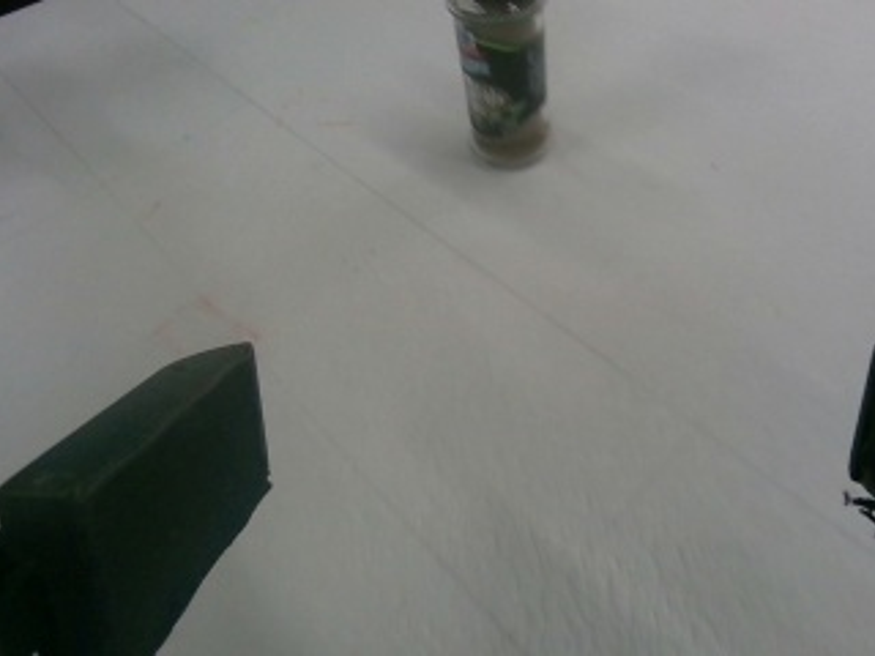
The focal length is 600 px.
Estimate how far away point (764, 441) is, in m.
0.200
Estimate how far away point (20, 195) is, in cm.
31.2
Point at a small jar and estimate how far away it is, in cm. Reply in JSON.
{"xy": [512, 140], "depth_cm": 27.3}
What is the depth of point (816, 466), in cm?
19.4
